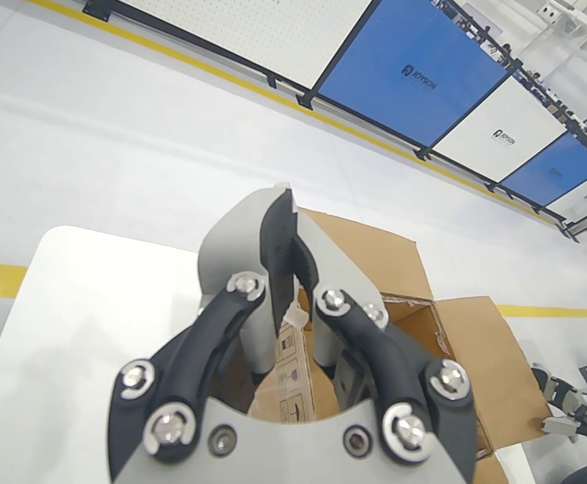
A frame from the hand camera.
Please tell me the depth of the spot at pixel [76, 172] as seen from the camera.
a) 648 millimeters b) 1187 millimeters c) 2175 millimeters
b) 1187 millimeters
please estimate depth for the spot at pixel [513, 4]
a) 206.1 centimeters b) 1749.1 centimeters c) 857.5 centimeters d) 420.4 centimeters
d) 420.4 centimeters
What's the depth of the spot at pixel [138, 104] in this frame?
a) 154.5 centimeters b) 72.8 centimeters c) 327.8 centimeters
a) 154.5 centimeters
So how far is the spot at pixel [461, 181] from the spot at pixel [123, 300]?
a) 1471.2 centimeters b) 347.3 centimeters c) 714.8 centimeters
b) 347.3 centimeters
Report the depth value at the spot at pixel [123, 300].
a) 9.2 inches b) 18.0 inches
b) 18.0 inches
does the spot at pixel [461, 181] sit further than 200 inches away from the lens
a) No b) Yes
a) No
